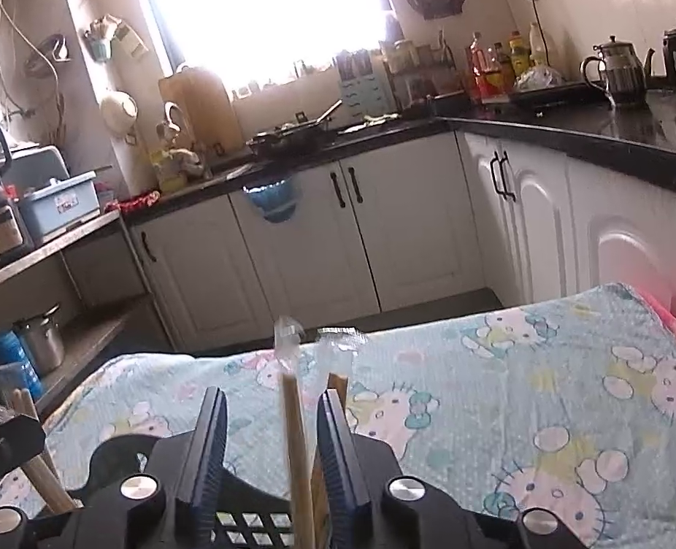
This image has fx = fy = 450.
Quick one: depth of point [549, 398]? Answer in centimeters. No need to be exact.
roughly 36 cm

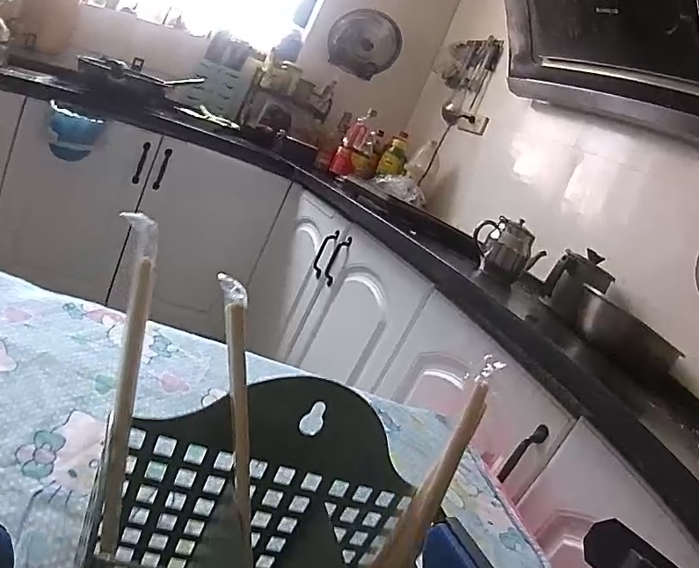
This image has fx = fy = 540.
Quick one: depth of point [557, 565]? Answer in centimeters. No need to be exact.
roughly 56 cm

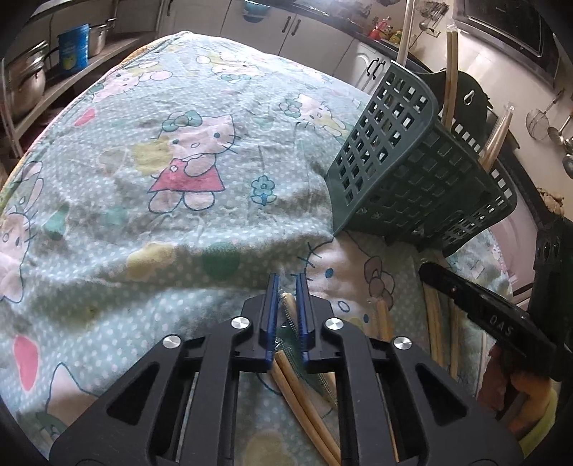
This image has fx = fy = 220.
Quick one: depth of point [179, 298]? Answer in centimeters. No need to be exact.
roughly 10 cm

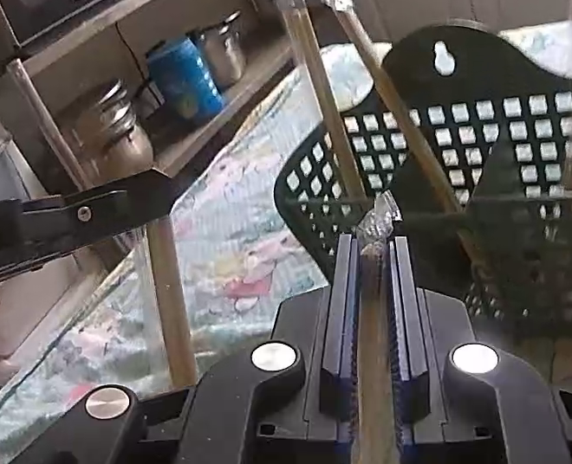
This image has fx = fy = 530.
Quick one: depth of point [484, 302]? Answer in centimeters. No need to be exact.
roughly 28 cm

